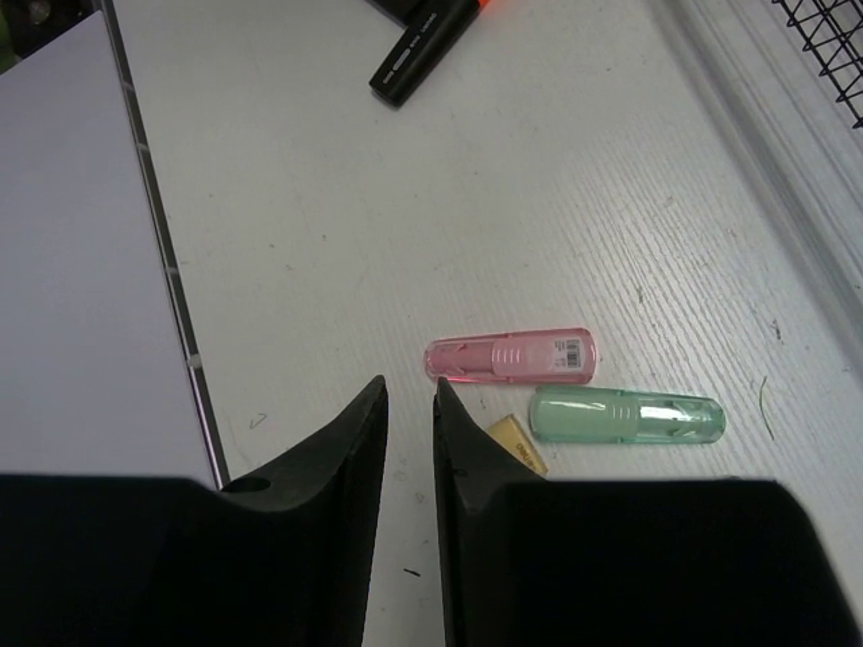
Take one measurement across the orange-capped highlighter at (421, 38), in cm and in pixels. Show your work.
True span ≈ 2.6 cm
Edge pixels: (407, 26), (442, 56)
Span in pixels = sqrt((442 - 407)^2 + (56 - 26)^2) = 46 px
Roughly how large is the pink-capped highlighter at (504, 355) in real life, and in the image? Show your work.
True span ≈ 8.5 cm
Edge pixels: (425, 355), (595, 355)
Span in pixels = 595 - 425 = 170 px
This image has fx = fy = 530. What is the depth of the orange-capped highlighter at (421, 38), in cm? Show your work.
Distance = focal length * true span / span in pixels = 530 * 2.6 / 46 = 30.0 cm
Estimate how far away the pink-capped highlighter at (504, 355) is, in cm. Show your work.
Distance = focal length * true span / span in pixels = 530 * 8.5 / 170 = 26.5 cm
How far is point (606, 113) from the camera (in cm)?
27.4
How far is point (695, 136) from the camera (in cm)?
26.0
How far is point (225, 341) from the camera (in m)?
0.319
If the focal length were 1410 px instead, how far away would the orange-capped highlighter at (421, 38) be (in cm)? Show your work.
Distance = focal length * true span / span in pixels = 1410 * 2.6 / 46 = 79.7 cm
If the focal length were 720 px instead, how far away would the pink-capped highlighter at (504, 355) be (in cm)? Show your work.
Distance = focal length * true span / span in pixels = 720 * 8.5 / 170 = 36.0 cm
